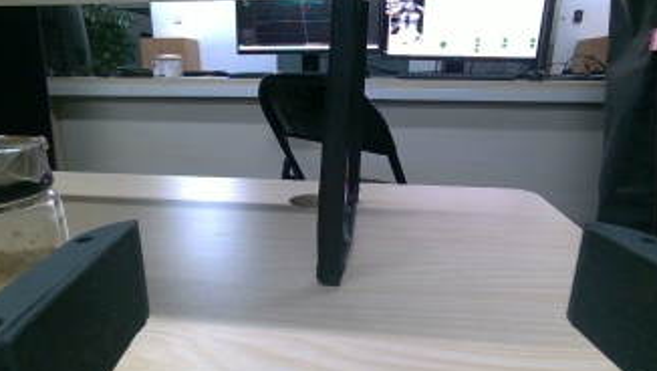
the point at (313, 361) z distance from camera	250 mm.
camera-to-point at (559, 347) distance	264 mm.
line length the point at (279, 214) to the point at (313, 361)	268 mm.
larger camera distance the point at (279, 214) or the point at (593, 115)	The point at (593, 115).
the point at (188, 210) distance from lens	518 mm.
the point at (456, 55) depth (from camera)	1803 mm.
